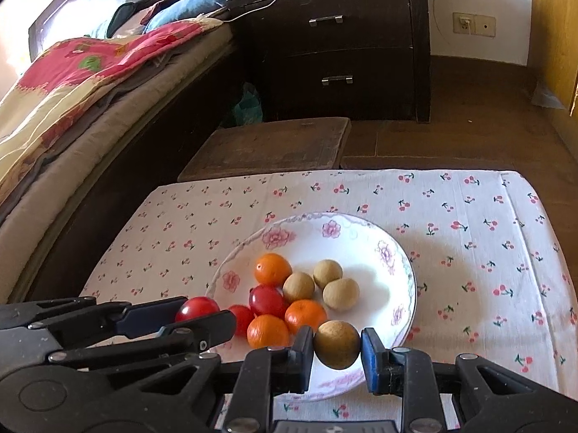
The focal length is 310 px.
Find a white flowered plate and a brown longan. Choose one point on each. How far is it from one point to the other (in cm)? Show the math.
White flowered plate: at (373, 248), depth ≈ 29.0 cm
Brown longan: at (336, 344), depth ≈ 13.4 cm
Difference across the image ≈ 6.1 cm
Depth difference = 29.0 − 13.4 = 15.6 cm
Distance = √(difference across the image² + depth difference²) = √(6.1² + 15.6²) = 16.8 cm
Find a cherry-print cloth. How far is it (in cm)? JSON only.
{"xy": [477, 239], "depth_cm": 29.9}
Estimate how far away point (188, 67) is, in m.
0.59
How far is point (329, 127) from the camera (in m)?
0.49
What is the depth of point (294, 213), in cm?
38.0
